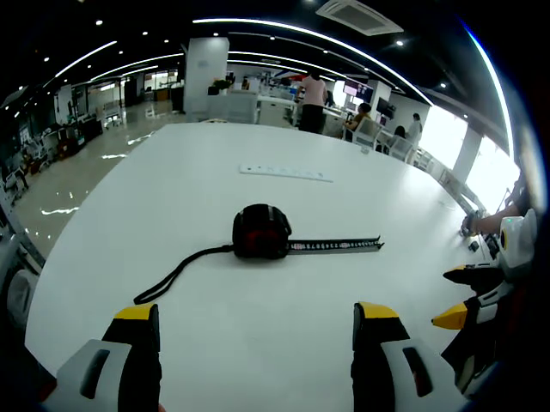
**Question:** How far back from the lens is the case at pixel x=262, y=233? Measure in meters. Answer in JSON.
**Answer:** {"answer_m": 0.255}

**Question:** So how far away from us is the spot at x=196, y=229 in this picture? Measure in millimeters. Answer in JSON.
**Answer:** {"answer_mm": 320}

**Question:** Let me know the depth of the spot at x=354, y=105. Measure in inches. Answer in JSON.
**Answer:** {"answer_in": 124.1}

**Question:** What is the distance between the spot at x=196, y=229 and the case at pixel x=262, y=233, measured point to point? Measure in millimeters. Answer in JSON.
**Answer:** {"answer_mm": 139}

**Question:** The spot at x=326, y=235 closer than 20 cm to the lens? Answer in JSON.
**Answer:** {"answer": false}

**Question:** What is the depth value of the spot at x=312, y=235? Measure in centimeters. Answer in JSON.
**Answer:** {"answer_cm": 35.2}

